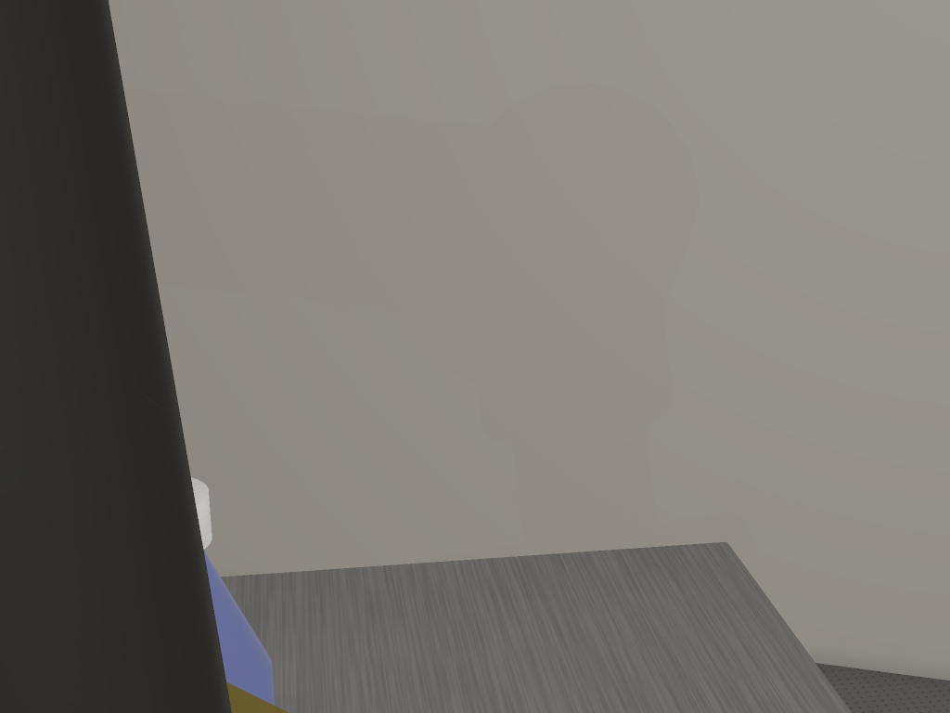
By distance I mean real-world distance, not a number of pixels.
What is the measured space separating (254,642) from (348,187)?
217.0 centimetres

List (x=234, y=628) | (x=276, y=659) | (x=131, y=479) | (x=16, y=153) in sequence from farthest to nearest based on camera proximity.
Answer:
(x=276, y=659)
(x=234, y=628)
(x=131, y=479)
(x=16, y=153)

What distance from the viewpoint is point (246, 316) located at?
8.691ft

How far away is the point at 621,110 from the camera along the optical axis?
7.657ft

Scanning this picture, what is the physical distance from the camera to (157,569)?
262mm

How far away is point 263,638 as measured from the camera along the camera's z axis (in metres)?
0.657

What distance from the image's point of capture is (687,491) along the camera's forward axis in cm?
248.5

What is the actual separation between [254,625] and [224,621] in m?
0.304

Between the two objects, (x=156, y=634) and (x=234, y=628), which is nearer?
(x=156, y=634)

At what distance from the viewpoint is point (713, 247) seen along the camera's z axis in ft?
7.715

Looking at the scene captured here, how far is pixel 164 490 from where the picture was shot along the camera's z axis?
26.4cm

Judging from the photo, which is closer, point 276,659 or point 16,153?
point 16,153

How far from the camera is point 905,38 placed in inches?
85.59

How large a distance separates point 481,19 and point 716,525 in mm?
946

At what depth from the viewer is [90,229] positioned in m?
0.244

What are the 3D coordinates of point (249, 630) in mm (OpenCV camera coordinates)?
(-60, 73, 384)

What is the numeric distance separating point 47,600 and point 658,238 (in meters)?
2.175

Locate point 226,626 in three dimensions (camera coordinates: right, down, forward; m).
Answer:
(-0.064, 0.070, 0.373)

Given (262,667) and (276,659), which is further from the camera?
(276,659)

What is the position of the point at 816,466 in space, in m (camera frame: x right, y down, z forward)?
(0.570, 0.183, 2.403)

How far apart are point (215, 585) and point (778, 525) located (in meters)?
2.170

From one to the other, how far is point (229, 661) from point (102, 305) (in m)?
0.151

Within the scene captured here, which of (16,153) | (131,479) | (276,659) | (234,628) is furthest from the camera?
(276,659)
